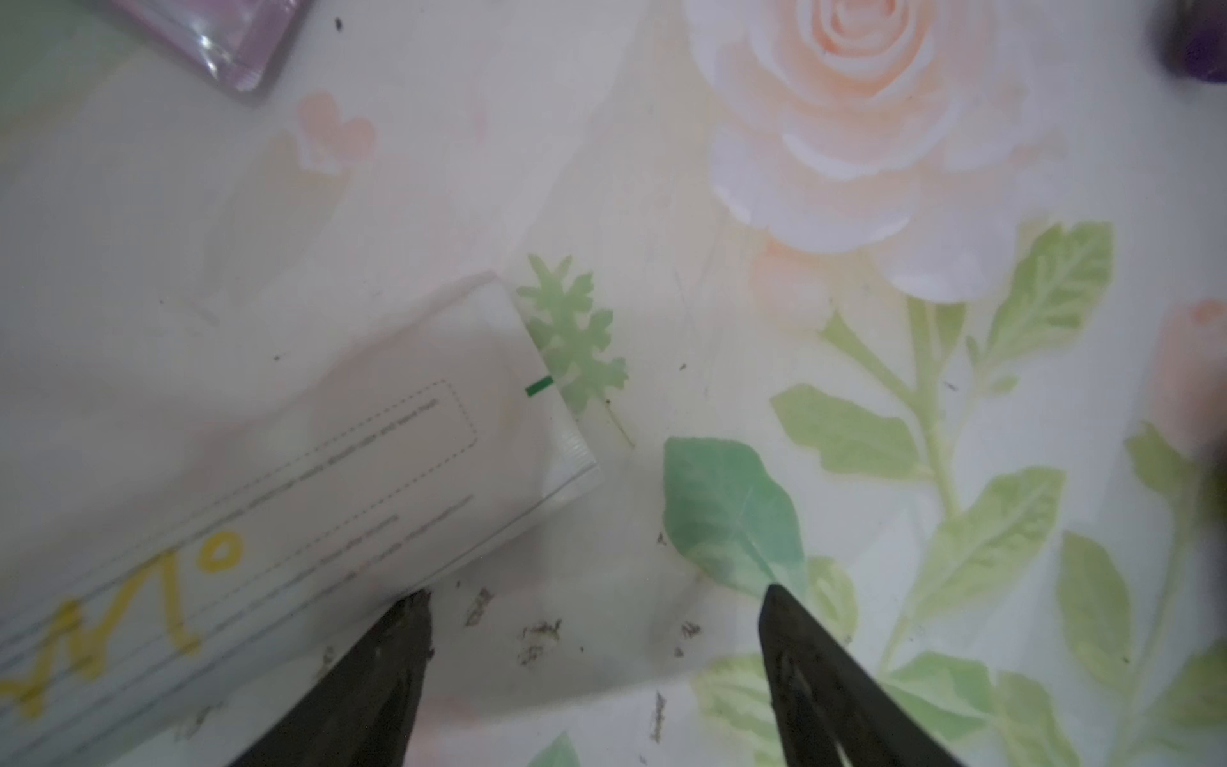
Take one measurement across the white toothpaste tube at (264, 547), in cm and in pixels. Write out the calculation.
Real span ≈ 4.1 cm
Opposite edges: (213, 464), (322, 639)
Apparent span = √((322 − 213)² + (639 − 464)²) = 206 px
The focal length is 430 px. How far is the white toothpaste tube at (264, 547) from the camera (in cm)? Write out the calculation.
Distance = focal length × real span ÷ apparent span = 430 × 4.1 ÷ 206 = 8.6 cm
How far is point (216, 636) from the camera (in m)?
0.08
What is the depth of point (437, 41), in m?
0.09
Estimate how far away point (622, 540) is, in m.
0.10
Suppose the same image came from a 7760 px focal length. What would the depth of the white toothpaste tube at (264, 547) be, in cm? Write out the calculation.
Distance = focal length × real span ÷ apparent span = 7760 × 4.1 ÷ 206 = 154.4 cm
